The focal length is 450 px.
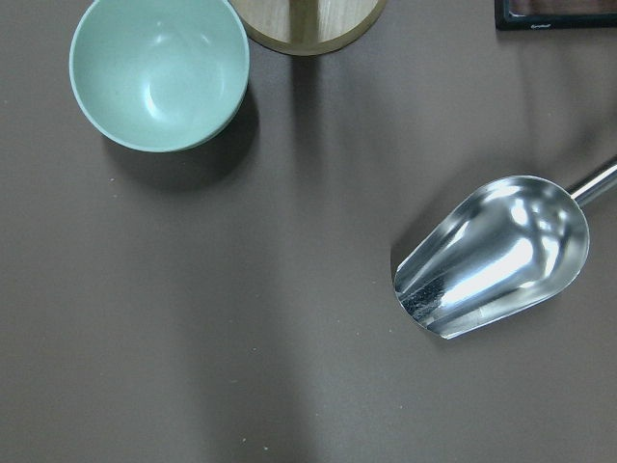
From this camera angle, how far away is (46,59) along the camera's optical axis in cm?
38.6

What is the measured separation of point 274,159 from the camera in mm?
378

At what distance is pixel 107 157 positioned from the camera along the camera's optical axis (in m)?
0.382

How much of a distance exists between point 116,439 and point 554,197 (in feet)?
1.324

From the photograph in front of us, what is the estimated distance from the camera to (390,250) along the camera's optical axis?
1.225 feet

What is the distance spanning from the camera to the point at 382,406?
0.370 metres

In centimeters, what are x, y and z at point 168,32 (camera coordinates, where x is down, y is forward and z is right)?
(-16.5, 37.1, -11.8)

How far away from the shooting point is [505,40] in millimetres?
375

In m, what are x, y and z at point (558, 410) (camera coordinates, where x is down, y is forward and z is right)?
(0.149, 0.366, 0.205)

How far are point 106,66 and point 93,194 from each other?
0.349 ft

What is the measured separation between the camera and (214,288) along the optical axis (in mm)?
377

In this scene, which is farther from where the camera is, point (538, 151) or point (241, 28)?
point (538, 151)

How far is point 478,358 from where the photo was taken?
1.211ft

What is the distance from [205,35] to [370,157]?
0.170 m

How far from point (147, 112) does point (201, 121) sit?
0.146 ft

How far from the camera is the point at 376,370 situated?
37.1 centimetres

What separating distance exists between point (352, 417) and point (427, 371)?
0.073 meters

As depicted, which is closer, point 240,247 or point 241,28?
point 241,28

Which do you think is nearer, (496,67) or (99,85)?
(99,85)

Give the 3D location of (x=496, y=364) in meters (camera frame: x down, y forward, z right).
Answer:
(0.111, 0.369, 0.155)

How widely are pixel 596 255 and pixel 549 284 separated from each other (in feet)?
0.216
